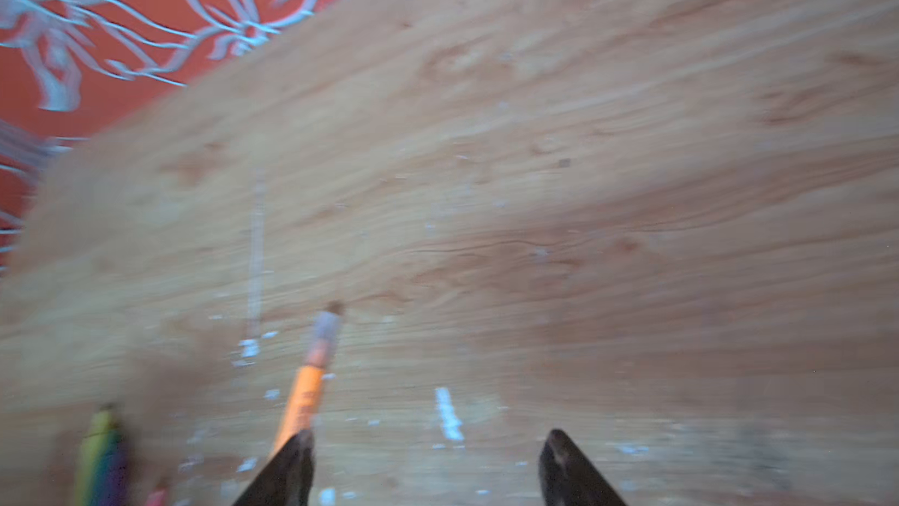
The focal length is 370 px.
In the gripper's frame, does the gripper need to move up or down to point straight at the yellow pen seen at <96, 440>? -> Go down.
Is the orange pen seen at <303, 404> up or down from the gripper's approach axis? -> Go down.
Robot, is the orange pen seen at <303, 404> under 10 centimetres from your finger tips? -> No
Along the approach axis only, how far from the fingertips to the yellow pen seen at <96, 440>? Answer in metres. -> Still 0.151 metres.
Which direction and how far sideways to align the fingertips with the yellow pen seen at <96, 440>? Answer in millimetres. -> Just about 284 millimetres to the left.
